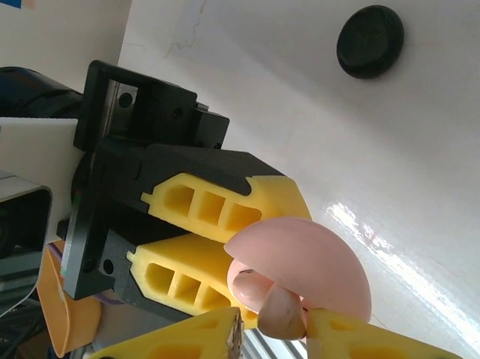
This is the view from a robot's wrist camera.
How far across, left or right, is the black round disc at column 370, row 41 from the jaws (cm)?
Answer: 6.7 centimeters right
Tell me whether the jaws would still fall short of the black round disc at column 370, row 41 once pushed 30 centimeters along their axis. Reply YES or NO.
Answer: NO
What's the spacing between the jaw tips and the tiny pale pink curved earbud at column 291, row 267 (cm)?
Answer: 1.7 centimeters
